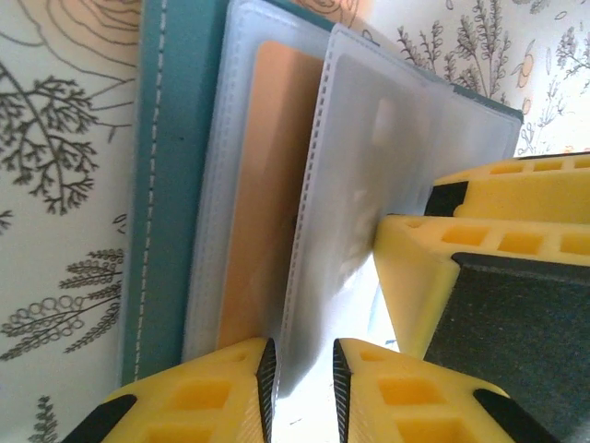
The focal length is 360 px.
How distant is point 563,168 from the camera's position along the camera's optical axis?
0.111m

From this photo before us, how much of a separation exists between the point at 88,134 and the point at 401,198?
0.088 m

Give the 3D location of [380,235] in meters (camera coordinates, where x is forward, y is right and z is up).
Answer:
(0.107, 0.024, -0.004)

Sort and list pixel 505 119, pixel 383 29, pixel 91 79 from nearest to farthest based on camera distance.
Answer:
pixel 91 79, pixel 383 29, pixel 505 119

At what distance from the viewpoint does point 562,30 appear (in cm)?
16.5

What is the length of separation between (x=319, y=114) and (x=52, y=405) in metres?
0.084

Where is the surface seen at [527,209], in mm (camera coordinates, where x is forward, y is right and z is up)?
(112, 72, 4)

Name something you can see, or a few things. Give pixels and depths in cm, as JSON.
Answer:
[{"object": "tan-orange card", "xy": [267, 185], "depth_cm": 8.0}]

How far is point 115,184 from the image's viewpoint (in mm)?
69

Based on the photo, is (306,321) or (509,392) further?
(306,321)

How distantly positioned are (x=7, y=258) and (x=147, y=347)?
0.107 ft

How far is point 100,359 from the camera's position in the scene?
0.078 m

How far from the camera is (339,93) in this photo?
0.079 meters

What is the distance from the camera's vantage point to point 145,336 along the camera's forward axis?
78 mm

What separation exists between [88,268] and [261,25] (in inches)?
2.26

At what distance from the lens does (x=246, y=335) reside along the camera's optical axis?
92mm

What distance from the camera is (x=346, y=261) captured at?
10.3 cm

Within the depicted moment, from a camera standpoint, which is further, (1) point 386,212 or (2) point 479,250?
(1) point 386,212
